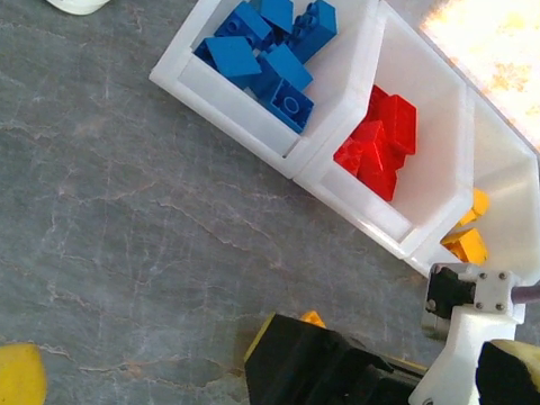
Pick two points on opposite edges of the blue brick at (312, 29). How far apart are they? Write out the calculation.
Real span ~ 3.3 cm
Endpoints: (299, 16), (326, 43)
Span in the image = sqrt((326 - 299)**2 + (43 - 16)**2) = 38 px
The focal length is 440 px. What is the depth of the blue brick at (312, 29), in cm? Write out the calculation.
Distance = focal length * real span / span in the image = 440 * 3.3 / 38 = 38.2 cm
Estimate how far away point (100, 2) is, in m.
0.290
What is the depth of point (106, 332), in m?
0.238
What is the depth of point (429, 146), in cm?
39.5
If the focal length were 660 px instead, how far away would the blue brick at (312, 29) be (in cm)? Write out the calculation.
Distance = focal length * real span / span in the image = 660 * 3.3 / 38 = 57.3 cm
